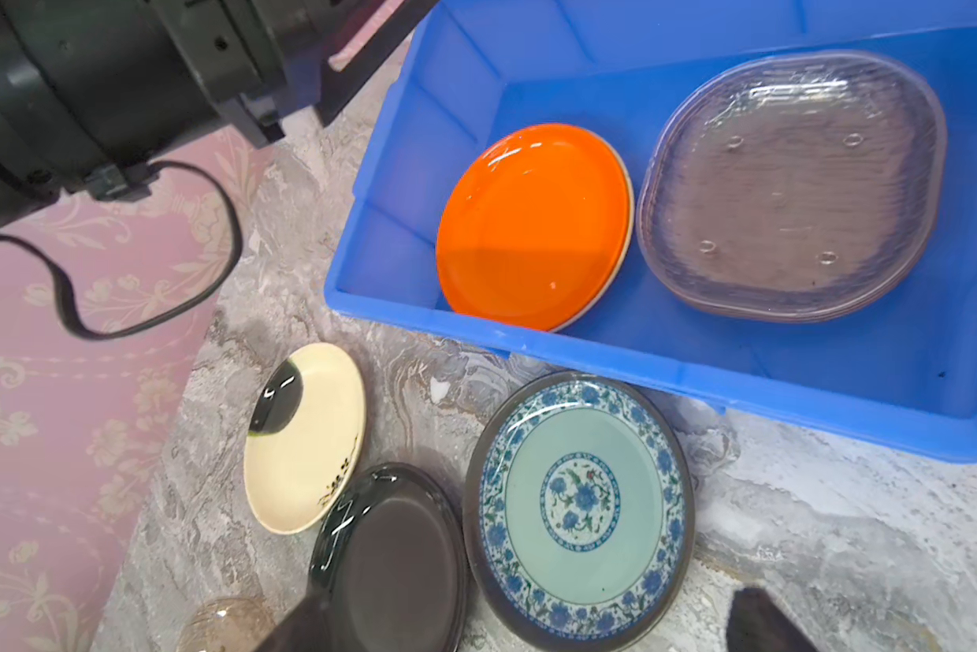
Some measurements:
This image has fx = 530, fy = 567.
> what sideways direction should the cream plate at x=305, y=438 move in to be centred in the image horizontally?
right
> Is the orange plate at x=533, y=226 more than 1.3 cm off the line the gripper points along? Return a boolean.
true
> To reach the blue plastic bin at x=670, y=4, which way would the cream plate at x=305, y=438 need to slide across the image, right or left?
right
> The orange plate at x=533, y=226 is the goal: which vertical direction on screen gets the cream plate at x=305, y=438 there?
up
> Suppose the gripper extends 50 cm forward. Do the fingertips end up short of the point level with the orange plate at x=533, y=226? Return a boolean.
false
